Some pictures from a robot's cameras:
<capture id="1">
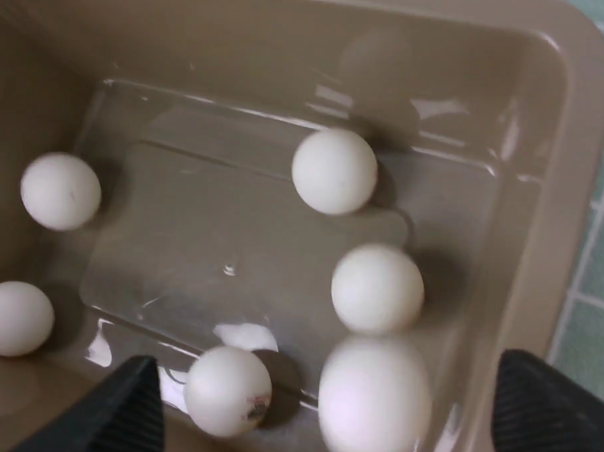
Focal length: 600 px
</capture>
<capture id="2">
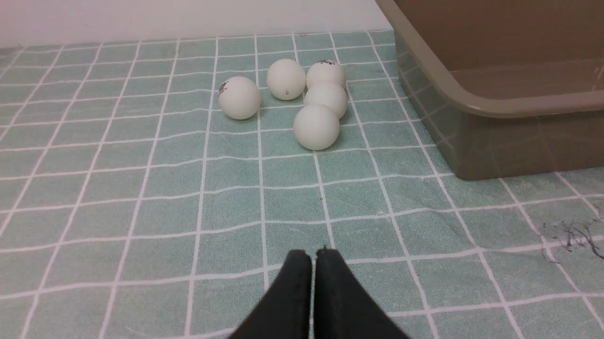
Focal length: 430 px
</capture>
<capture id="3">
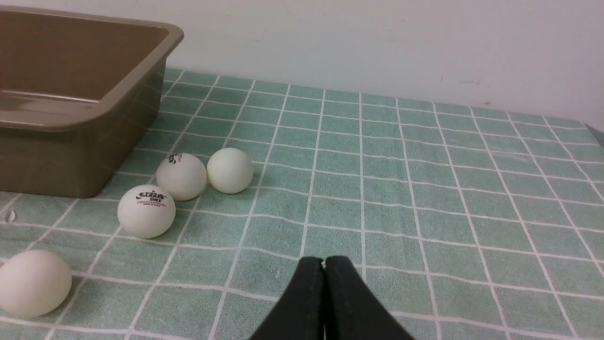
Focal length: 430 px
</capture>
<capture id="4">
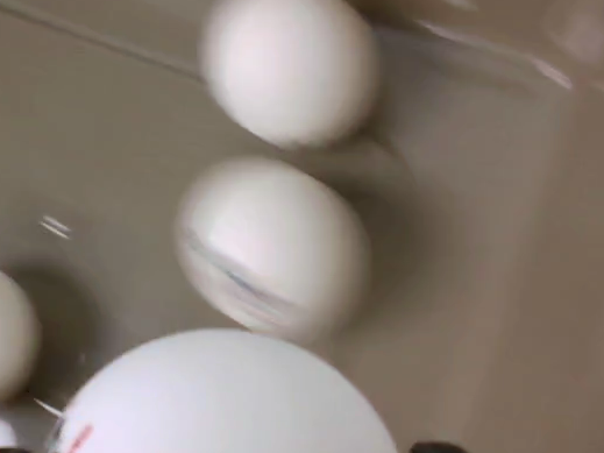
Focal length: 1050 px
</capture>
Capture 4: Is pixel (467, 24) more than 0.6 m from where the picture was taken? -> Nope
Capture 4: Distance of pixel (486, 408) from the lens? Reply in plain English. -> 0.271 m or so.
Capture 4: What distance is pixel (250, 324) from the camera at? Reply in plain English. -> The camera is 0.260 m from pixel (250, 324).
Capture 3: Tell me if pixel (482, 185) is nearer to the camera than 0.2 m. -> Nope
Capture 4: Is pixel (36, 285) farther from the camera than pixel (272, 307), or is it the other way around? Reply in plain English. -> Pixel (36, 285) is further.
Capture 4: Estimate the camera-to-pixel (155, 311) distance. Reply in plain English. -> Depth: 0.291 m.
